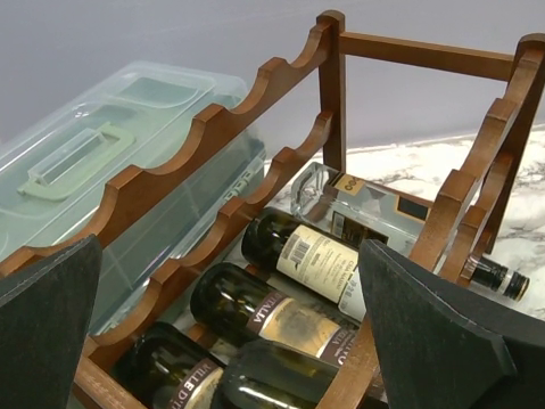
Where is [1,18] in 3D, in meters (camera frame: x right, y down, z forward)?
(-0.363, -0.249, 0.567)

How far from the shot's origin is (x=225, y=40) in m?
0.617

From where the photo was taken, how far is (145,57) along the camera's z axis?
24.54 inches

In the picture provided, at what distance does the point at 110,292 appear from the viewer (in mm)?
407

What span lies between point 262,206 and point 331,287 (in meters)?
0.113

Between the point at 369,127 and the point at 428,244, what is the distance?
49.0 centimetres

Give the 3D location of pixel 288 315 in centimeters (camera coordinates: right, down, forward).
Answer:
(1.5, 10.5, 42.8)

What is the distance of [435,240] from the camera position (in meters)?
0.268

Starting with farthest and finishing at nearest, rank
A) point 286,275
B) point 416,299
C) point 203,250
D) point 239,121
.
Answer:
point 286,275, point 203,250, point 239,121, point 416,299

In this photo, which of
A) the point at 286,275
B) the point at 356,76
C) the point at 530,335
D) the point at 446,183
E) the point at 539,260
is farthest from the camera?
the point at 356,76

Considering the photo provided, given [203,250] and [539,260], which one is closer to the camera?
[203,250]

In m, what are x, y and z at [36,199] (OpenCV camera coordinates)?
(-0.218, -0.004, 0.400)

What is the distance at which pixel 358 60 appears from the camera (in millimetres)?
654

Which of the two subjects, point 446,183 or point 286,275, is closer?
point 446,183

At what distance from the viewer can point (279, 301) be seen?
439mm

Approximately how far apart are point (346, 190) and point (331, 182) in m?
0.024

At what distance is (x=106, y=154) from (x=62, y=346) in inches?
13.78

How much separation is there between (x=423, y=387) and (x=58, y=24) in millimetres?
645

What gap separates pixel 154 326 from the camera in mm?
425

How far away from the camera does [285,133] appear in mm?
736

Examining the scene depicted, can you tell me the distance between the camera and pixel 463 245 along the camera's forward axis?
0.399 metres

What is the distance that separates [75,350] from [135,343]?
30.4 centimetres
